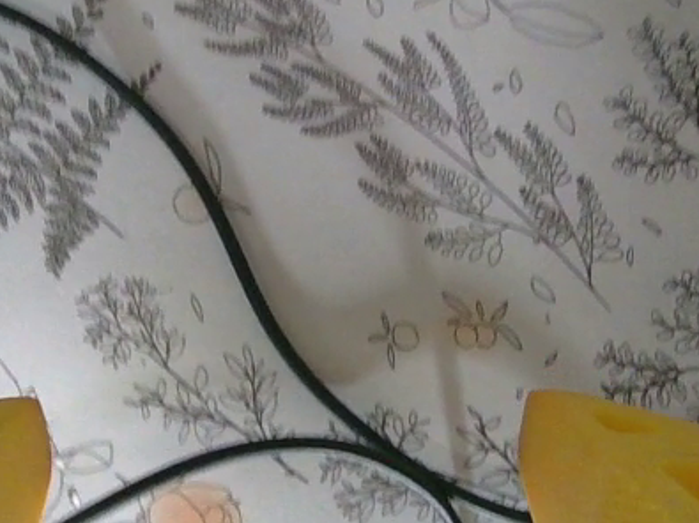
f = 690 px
1. How far does the TCP still need to travel forward to reach the level of the wallpaper at pixel [475, 11], in m?
approx. 0.080 m
2. How far above or below the gripper's pointing line is the wallpaper at pixel [475, 11] in the wrist camera image, in m?
0.039 m up
3. How far should you strafe to line up with the wallpaper at pixel [475, 11], in m?
0.042 m to the right
